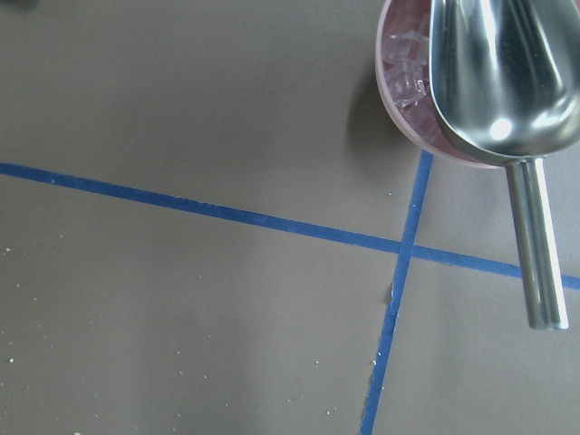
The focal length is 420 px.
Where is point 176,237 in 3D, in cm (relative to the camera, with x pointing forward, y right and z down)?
(33.7, -9.2, 1.7)

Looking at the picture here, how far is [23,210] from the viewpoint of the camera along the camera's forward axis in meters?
0.335

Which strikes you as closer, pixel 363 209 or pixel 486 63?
pixel 486 63

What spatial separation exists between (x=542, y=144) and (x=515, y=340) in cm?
17.6

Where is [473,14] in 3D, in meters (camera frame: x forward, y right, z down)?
(0.258, 0.113, -0.124)

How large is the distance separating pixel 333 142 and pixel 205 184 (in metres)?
0.108

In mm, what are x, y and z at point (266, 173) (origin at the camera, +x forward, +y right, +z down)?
(335, -19, -34)

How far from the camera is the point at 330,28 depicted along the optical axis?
0.332 metres

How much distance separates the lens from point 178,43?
13.06 inches

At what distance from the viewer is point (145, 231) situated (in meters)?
0.336

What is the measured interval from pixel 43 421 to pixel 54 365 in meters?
0.048

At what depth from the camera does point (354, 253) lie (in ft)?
1.109

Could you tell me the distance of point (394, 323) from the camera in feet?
1.116

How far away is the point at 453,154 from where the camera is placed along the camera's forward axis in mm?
272

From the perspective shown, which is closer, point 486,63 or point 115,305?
point 486,63

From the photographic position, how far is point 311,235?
0.337 meters

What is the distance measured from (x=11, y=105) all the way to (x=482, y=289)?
1.331 feet

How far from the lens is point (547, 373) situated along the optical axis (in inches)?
13.51

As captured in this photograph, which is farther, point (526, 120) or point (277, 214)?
point (277, 214)

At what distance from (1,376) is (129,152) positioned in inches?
8.30

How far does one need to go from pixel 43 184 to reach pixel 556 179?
0.414 meters
